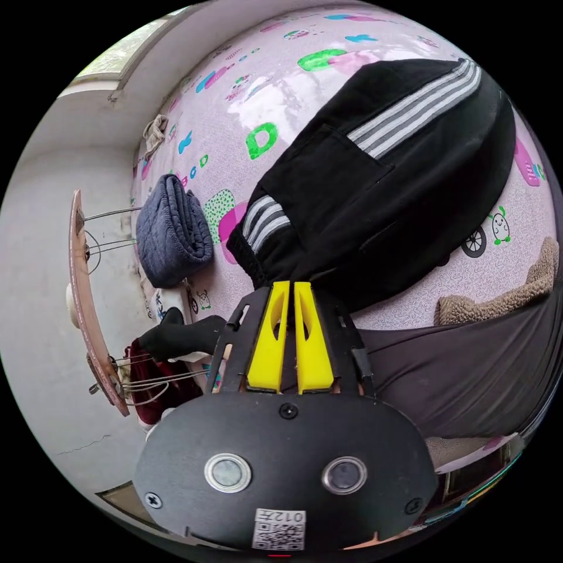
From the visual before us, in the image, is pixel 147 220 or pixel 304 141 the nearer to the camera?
pixel 304 141

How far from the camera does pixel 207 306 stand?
532 mm

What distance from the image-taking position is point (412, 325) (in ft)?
0.77

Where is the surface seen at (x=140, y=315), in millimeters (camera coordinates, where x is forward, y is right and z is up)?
(960, -1087, -221)

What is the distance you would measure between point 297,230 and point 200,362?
738mm

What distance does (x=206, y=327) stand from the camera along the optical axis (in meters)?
0.40

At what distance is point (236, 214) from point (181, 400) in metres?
1.01

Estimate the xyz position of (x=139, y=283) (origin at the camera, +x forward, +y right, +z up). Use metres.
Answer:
(0.984, -1.115, 0.023)

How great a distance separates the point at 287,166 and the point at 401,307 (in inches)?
12.89

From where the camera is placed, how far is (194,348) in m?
0.38

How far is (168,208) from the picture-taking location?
34.6 cm

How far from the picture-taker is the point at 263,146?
1.019 ft

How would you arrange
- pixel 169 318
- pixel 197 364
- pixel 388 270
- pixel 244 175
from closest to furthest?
pixel 388 270, pixel 244 175, pixel 169 318, pixel 197 364

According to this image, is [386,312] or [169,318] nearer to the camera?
[386,312]

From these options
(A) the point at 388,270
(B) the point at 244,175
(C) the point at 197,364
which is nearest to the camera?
(A) the point at 388,270

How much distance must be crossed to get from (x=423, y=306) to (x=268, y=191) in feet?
1.15

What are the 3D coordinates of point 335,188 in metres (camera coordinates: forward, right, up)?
(0.248, 0.089, 0.169)

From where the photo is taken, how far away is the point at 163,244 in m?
0.37

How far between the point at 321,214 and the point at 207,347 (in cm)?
39.7

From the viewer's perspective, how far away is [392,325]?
25.2cm

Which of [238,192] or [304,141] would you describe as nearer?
[304,141]

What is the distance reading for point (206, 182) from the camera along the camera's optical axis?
425mm

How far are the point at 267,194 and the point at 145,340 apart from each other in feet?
1.56
